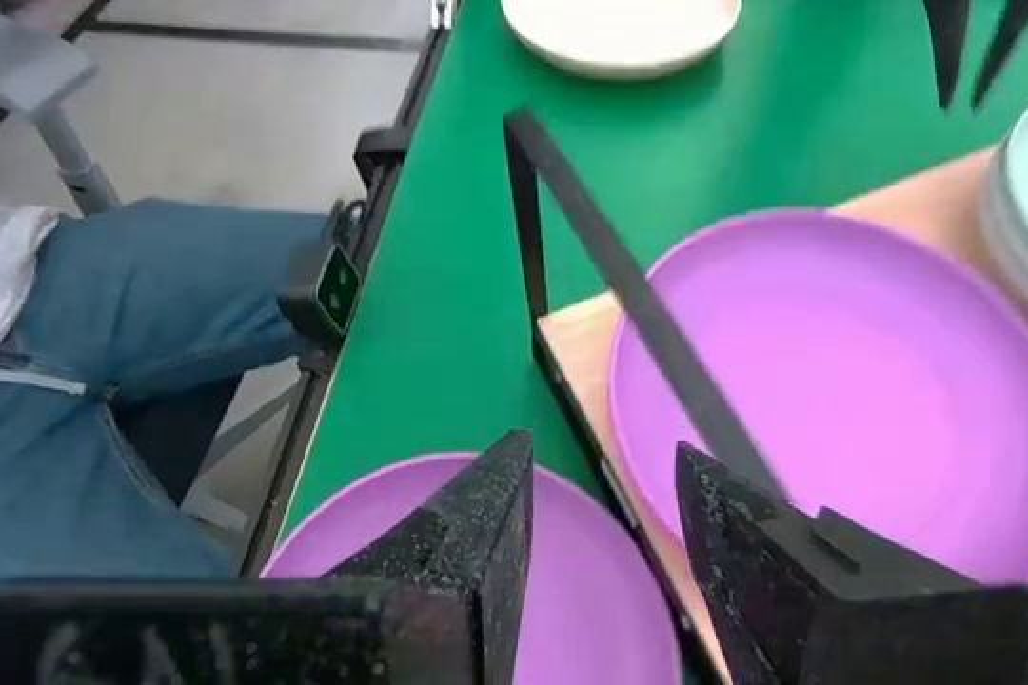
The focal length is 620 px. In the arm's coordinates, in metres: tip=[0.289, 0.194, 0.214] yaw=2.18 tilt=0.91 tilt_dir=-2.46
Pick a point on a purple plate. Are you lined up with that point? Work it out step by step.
Purple plate: pixel (886, 373)
Spot straight below the gripper: (598, 615)
Error right in the image ≈ 0.144 m
Error up in the image ≈ 0.103 m
Image right, in the arm's axes = (cos(yaw), sin(yaw)) = (cos(2.18), sin(2.18)) = (-0.572, 0.820)
Image up, in the arm's axes = (-sin(yaw), cos(yaw)) = (-0.820, -0.572)
Move = error right × image right + error up × image up = 0.144 × (-0.572, 0.820) + 0.103 × (-0.820, -0.572) = (-0.167, 0.059) m
Goal = tip + move = (0.289, 0.194) + (-0.167, 0.059) = (0.122, 0.253) m
Length of the move = √((-0.167)² + 0.059²) = 0.177 m
Lined up (within 0.02 m)? 0.177 ≥ 0.02, so no
